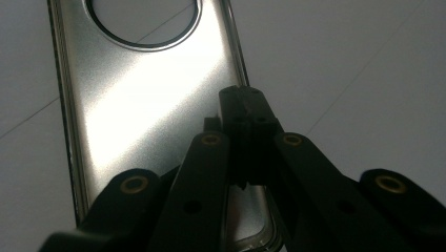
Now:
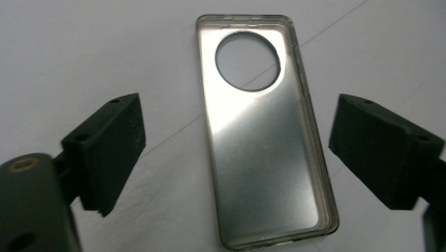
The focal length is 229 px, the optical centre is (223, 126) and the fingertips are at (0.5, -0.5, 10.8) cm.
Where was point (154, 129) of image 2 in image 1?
out of view
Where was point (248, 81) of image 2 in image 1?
[148, 32]
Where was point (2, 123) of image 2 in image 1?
out of view
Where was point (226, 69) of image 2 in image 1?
[109, 16]
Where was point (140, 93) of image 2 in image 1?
out of view
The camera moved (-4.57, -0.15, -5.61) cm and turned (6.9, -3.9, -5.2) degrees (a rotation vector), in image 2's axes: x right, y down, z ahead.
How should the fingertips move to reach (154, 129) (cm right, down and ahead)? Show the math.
Same point in image 1: out of view, so can't triangulate
Depth ≈ 15.4 cm
Right of the camera = (x - centre x) × depth / focal length = (154 - 223) × 15.4 / 229 = -4.6 cm
Down from the camera = (y - centre y) × depth / focal length = (129 - 126) × 15.4 / 229 = 0.2 cm
From the fingertips = (right, down, depth) - fingertips = (-4.6, 0.2, 15.4) - (0.5, -0.5, 10.8) = (-5.1, 0.7, 4.6) cm
Would closing now pinch that exact spot? no
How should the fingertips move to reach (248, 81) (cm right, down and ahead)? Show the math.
Same point in image 1: (148, 32)
Lens distortion: small
Without the rotation = (148, 32) rotated by (-6.9, 3.9, 5.2) degrees = (175, 59)
Parallax in x = 175 - 248 = -73 px
Pixels from centre = 175 - 223 = -48 px
Depth = (focal length × move right - pixels from centre × move ahead) / parallax = (229 × (-4.57) - (-48) × (-5.61)) / (-73) = (-1046.53 - 269.28) / (-73) = -1315.81 / (-73) = 18.0 cm
Right of the camera = (x - centre x) × depth / focal length = (248 - 223) × 18.0 / 229 = 2.0 cm
Down from the camera = (y - centre y) × depth / focal length = (81 - 126) × 18.0 / 229 = -3.5 cm
From the fingertips = (right, down, depth) - fingertips = (2.0, -3.5, 18.0) - (0.5, -0.5, 10.8) = (1.5, -3.0, 7.2) cm
Would closing now pinch that exact spot? no
